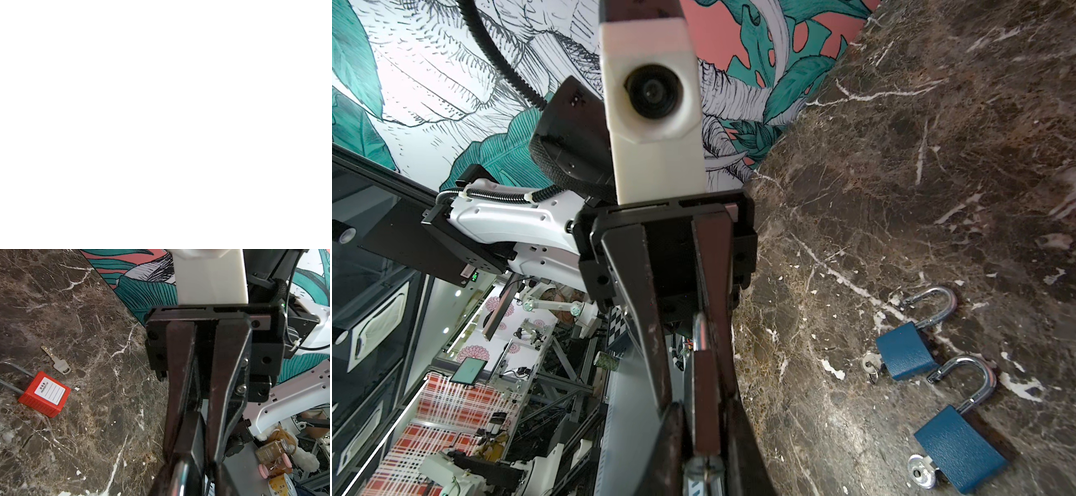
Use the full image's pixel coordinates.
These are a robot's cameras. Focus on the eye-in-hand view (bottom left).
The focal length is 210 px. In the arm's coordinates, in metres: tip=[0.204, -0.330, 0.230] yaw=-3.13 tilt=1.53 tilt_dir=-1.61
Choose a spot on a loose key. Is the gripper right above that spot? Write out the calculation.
Loose key: pixel (56, 360)
Where the gripper would land: (189, 476)
Gap right in the picture ≈ -0.073 m
Gap up in the picture ≈ 0.227 m
Picture right, in the arm's axes = (cos(yaw), sin(yaw)) = (cos(-3.13), sin(-3.13)) = (-1.000, -0.012)
Picture up, in the arm's axes = (-sin(yaw), cos(yaw)) = (0.012, -1.000)
Move = gap right × picture right + gap up × picture up = -0.073 × (-1.000, -0.012) + 0.227 × (0.012, -1.000) = (0.076, -0.226) m
Goal = tip + move = (0.204, -0.330) + (0.076, -0.226) = (0.280, -0.556) m
Distance to move = √(0.076² + (-0.226)²) = 0.238 m
Lined up (within 0.02 m)? 0.238 ≥ 0.02, so no
